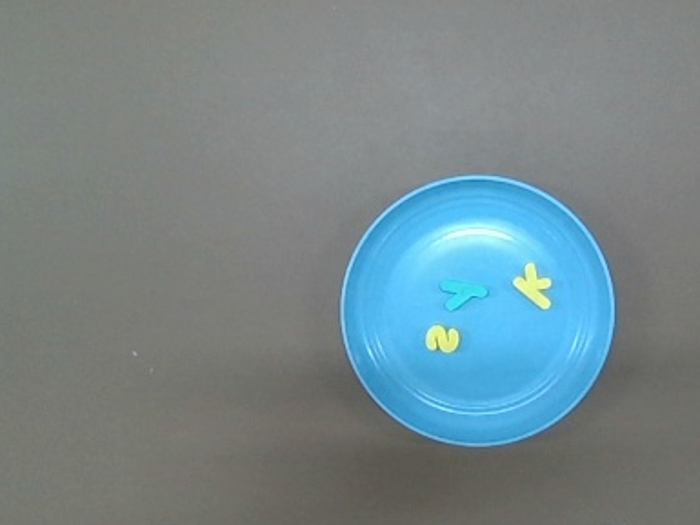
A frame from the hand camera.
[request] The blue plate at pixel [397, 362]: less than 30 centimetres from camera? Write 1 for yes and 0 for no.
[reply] 0
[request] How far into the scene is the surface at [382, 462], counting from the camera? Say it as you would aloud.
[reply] fifty-four centimetres
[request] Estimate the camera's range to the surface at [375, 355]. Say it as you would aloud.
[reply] fifty-two centimetres
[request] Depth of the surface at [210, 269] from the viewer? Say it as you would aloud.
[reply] fifty-five centimetres
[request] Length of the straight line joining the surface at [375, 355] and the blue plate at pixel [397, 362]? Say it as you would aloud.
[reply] two centimetres
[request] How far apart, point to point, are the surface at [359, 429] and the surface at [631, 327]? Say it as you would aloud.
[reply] twenty-two centimetres
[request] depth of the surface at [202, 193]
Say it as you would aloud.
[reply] fifty-five centimetres
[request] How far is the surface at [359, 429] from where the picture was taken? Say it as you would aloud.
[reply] fifty-five centimetres
